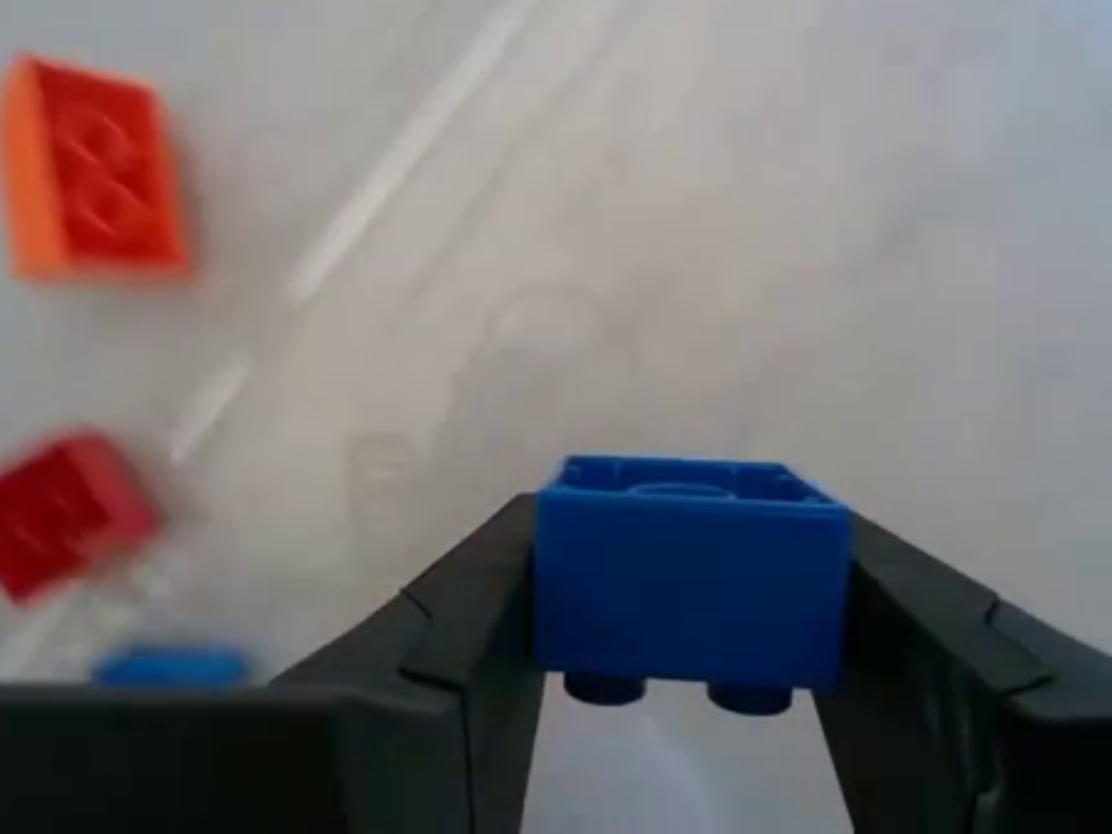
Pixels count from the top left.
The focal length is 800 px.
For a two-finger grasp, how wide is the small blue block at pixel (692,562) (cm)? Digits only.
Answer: 3.2
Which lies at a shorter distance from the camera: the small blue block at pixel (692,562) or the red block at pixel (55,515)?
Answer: small blue block
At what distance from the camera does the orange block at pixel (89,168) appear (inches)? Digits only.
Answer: 7.1
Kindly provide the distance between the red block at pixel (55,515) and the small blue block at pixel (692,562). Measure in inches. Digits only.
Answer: 6.8
